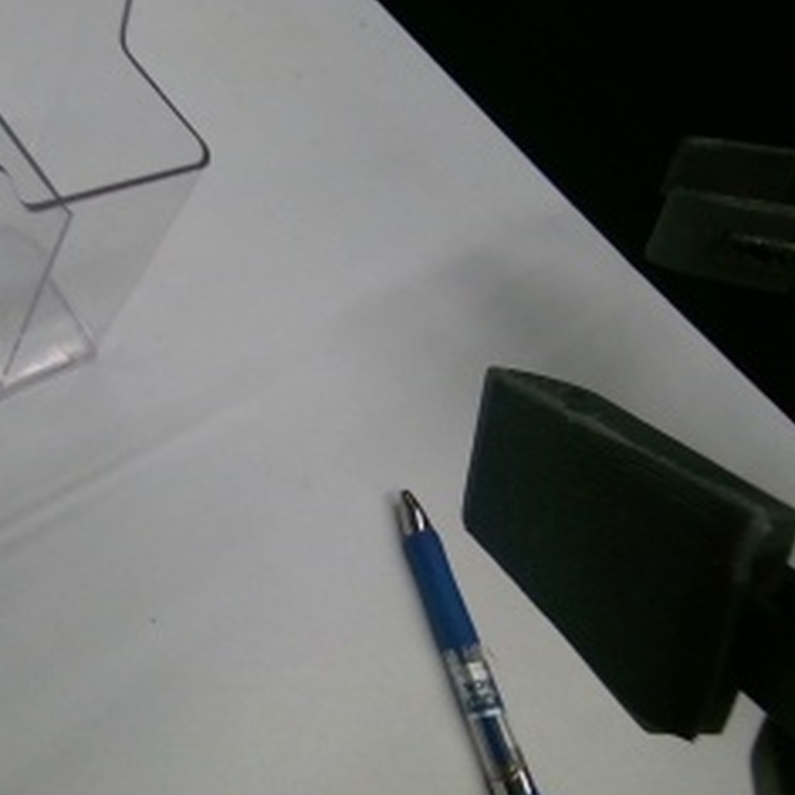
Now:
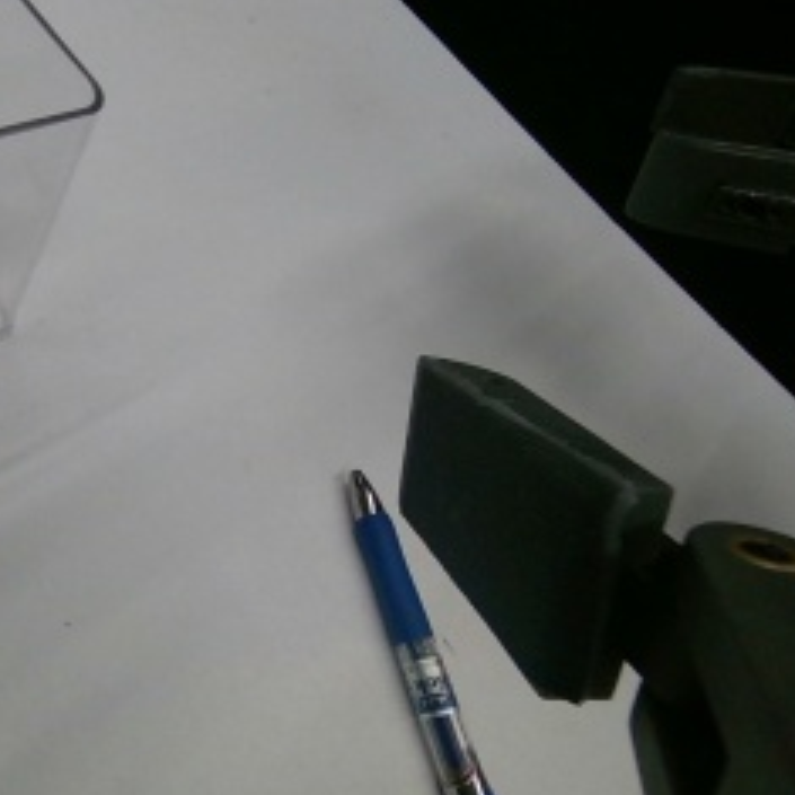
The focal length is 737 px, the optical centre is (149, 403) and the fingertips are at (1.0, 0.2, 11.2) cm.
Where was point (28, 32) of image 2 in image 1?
[139, 90]
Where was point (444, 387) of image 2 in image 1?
[521, 400]
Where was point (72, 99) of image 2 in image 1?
[184, 155]
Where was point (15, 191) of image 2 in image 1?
[127, 232]
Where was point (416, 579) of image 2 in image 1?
[464, 591]
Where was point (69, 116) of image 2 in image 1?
[182, 171]
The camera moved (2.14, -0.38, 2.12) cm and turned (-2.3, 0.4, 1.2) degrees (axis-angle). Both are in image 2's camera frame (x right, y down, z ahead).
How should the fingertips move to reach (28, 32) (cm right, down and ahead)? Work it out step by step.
In image 1: (139, 90)
Lens distortion: small
With the camera's turn undone = (139, 90) rotated by (2.3, -0.4, -1.2) degrees = (127, 55)
Shift in x = 127 − 28 = 99 px
Pixels from centre = 127 − 149 = -22 px
Depth = (focal length × move right − pixels from centre × move ahead) / shift = (737 × 2.14 − (-22) × 2.12) / 99 = (1577.18 − (-46.64)) / 99 = 1623.82 / 99 = 16.4 cm
Right of the camera = (x − centre x) × depth / focal length = (28 − 149) × 16.4 / 737 = -2.7 cm
Down from the camera = (y − centre y) × depth / focal length = (32 − 403) × 16.4 / 737 = -8.3 cm
Offset = (right, down, depth) − fingertips = (-2.7, -8.3, 16.4) − (1.0, 0.2, 11.2) = (-3.7, -8.5, 5.2) cm
Would the fingertips close on that exact spot? no
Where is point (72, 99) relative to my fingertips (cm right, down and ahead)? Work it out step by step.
In image 1: (184, 155)
Lens distortion: small
With the camera's turn undone = (184, 155) rotated by (2.3, -0.4, -1.2) degrees = (174, 121)
Shift in x = 174 − 72 = 102 px
Pixels from centre = 174 − 149 = 25 px
Depth = (focal length × move right − pixels from centre × move ahead) / shift = (737 × 2.14 − 25 × 2.12) / 102 = (1577.18 − 53) / 102 = 1524.18 / 102 = 14.9 cm
Right of the camera = (x − centre x) × depth / focal length = (72 − 149) × 14.9 / 737 = -1.6 cm
Down from the camera = (y − centre y) × depth / focal length = (99 − 403) × 14.9 / 737 = -6.1 cm
Offset = (right, down, depth) − fingertips = (-1.6, -6.1, 14.9) − (1.0, 0.2, 11.2) = (-2.6, -6.3, 3.7) cm
Would the fingertips close on that exact spot? no
